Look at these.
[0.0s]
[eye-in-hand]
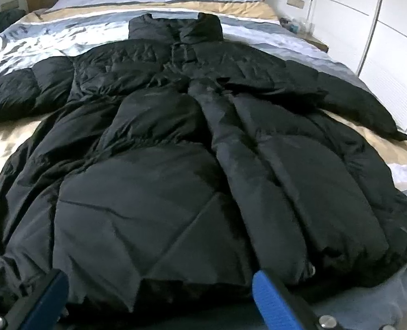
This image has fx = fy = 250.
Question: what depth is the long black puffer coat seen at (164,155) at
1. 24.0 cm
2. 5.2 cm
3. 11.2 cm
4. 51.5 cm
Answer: 1.

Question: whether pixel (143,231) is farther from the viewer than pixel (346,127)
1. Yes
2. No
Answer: 2.

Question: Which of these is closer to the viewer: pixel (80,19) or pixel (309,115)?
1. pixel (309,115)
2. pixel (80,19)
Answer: 1.

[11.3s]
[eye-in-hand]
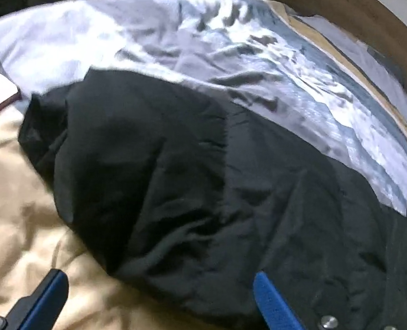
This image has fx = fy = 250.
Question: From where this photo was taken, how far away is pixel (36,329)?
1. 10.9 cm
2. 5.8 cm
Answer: 2.

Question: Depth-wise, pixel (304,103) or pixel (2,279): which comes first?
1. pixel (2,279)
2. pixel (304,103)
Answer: 1.

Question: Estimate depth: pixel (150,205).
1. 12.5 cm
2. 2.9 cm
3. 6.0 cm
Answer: 1.

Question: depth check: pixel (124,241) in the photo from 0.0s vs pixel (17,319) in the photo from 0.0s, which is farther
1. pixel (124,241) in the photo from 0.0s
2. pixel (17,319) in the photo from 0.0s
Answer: 1.

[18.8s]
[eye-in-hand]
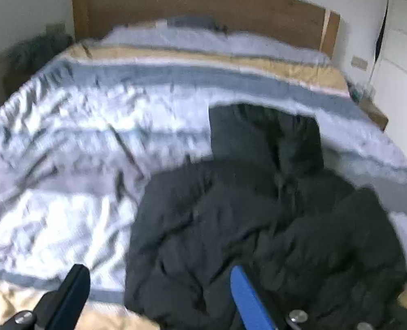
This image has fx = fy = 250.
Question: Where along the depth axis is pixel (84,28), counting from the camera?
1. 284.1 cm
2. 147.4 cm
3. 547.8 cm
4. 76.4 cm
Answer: 2.

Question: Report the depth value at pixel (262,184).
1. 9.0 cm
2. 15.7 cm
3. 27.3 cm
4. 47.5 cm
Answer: 4.

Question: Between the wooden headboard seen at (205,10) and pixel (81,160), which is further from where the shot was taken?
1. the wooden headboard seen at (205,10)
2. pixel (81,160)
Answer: 1.

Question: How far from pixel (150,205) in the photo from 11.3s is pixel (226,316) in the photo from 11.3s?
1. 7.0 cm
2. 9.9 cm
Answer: 1.

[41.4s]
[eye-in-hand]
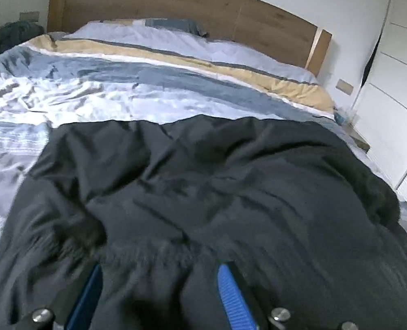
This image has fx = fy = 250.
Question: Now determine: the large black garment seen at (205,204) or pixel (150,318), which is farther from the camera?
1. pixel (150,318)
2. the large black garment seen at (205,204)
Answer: 2.

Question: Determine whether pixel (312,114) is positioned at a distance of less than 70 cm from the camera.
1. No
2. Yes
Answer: 1.

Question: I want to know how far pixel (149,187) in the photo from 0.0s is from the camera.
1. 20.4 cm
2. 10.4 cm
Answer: 1.

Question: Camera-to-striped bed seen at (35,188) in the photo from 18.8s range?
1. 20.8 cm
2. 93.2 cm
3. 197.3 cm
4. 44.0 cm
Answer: 4.

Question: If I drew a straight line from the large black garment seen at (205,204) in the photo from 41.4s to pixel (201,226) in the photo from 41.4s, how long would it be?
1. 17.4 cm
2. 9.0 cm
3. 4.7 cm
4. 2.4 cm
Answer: 4.

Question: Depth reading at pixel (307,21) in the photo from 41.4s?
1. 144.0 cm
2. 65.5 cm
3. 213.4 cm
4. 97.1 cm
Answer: 1.

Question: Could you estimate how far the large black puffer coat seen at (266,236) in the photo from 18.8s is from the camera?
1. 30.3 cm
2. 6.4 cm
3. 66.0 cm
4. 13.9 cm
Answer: 1.

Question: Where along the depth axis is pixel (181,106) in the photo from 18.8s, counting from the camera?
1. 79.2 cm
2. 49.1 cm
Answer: 1.

